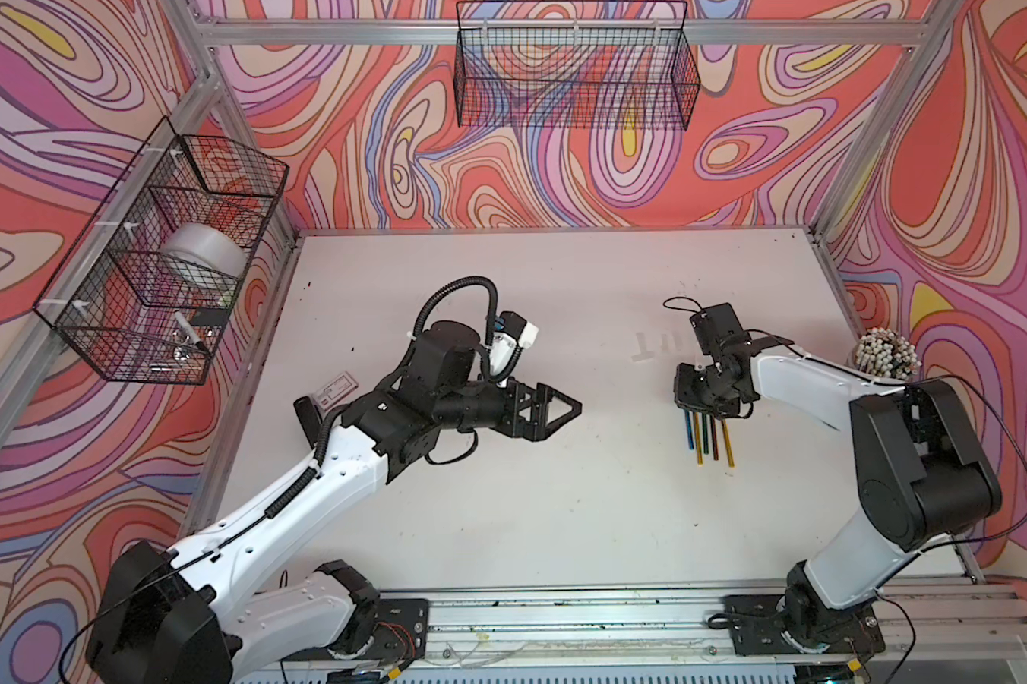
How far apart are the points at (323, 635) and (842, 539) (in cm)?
57.0
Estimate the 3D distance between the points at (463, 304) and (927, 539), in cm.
46.4
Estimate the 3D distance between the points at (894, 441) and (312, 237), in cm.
113.7
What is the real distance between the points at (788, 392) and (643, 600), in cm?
37.9
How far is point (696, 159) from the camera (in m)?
1.138
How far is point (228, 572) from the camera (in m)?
0.419
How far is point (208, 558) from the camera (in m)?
0.424
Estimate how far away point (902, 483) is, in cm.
46.9
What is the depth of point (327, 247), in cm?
125.2
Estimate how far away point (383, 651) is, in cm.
73.0
